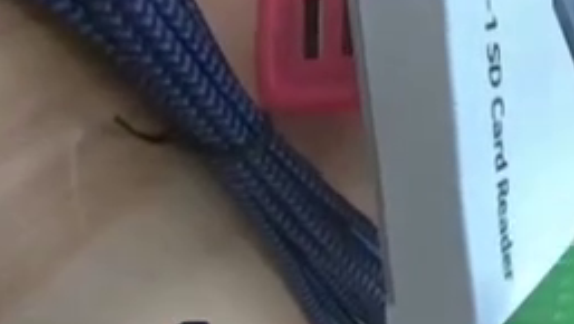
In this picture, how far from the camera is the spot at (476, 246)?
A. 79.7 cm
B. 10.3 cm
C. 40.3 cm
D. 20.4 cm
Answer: B. 10.3 cm
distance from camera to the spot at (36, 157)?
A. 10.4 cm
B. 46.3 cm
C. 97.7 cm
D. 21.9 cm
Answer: A. 10.4 cm
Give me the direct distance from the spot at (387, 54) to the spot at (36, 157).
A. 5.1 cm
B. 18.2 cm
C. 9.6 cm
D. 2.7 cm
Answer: A. 5.1 cm
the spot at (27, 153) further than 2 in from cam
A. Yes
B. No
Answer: A. Yes
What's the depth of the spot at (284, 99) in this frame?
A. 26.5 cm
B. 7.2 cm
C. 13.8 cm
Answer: C. 13.8 cm
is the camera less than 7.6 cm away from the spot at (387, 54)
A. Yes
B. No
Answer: B. No
